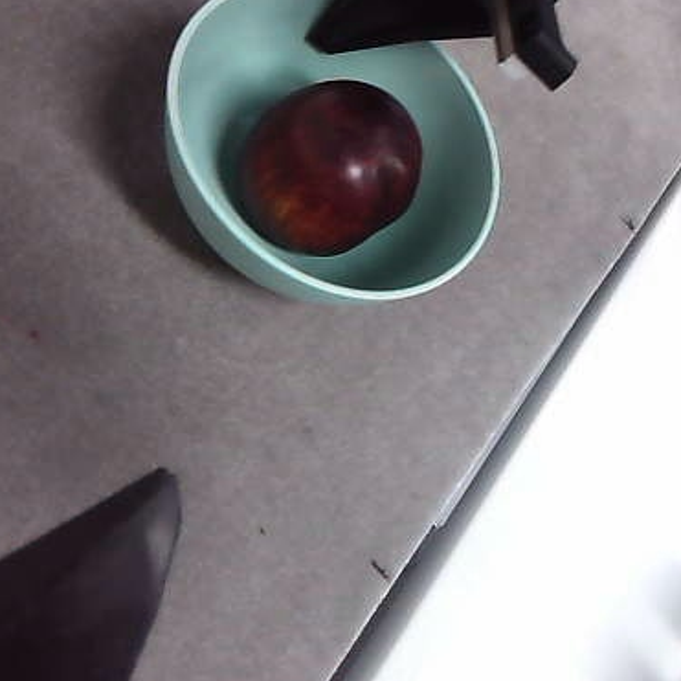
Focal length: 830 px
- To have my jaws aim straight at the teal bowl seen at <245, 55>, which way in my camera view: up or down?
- Up.
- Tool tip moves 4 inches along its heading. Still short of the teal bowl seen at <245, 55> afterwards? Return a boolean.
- True
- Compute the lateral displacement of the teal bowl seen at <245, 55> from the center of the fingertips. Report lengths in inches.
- Left: 3.3 inches.
